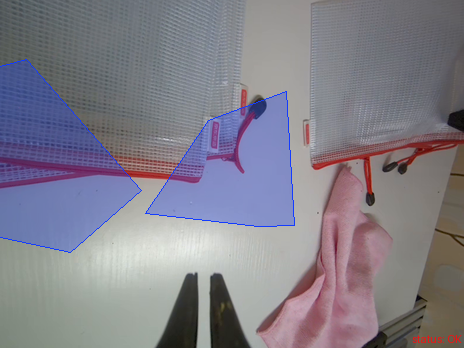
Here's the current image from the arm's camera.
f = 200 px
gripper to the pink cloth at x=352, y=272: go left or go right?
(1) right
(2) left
1
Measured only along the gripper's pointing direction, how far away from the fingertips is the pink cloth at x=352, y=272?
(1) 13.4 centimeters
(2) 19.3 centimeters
1
